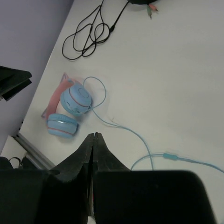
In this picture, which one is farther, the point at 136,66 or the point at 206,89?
the point at 136,66

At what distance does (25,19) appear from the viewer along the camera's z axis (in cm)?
69.4

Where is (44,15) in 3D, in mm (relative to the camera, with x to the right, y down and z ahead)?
(-277, -396, 741)

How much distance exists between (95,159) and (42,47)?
792mm

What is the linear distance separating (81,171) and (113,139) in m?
0.357

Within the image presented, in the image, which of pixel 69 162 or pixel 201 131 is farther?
pixel 201 131

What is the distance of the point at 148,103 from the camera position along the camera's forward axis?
39.9 cm

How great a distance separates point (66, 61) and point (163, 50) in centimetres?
36.2

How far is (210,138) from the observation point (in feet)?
1.012

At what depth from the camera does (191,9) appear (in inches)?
15.82

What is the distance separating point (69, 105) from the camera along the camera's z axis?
45.0cm

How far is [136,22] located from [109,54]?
107mm

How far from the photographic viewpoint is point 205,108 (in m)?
0.327

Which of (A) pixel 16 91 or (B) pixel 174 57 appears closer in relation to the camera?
(B) pixel 174 57

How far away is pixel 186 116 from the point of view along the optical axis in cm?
34.2

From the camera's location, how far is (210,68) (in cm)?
34.2

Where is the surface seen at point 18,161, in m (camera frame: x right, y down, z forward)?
(-0.339, 0.181, 0.648)

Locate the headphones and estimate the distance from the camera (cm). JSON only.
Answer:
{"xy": [76, 99], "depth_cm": 45.4}
